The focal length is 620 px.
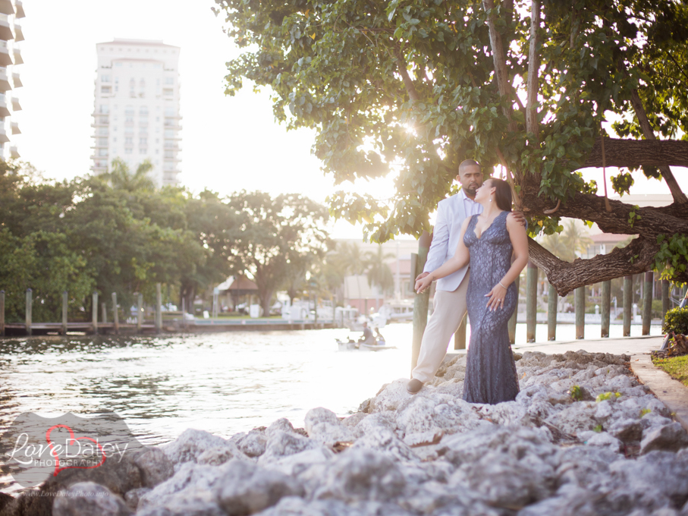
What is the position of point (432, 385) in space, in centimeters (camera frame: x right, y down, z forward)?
(109, 157, 754)

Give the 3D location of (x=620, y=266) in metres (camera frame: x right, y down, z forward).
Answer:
(3.73, 0.12, 8.24)

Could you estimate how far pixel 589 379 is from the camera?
6.52 m

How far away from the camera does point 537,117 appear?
7.58 meters

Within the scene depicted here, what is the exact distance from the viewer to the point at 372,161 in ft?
29.7

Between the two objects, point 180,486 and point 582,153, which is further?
point 582,153

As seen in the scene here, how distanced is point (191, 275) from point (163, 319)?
4.83 meters

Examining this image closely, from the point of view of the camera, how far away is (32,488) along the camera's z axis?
5.07m

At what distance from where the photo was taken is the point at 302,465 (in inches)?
121

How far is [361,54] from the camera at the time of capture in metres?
8.19

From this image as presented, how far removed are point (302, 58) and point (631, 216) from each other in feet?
16.2

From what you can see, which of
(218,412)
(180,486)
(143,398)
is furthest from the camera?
(143,398)

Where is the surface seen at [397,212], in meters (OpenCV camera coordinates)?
(0.70, -0.60, 8.08)

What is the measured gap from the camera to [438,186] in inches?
305

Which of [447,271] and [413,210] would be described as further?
[413,210]

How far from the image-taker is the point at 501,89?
7695mm

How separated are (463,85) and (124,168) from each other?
51.7 meters

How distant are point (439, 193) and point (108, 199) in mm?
34604

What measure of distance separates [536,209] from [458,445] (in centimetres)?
540

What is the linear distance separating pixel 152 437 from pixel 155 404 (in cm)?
354

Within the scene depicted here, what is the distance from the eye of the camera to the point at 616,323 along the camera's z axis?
4778 cm

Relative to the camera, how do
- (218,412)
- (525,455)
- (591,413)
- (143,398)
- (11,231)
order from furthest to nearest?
1. (11,231)
2. (143,398)
3. (218,412)
4. (591,413)
5. (525,455)

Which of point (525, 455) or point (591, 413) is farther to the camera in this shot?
point (591, 413)
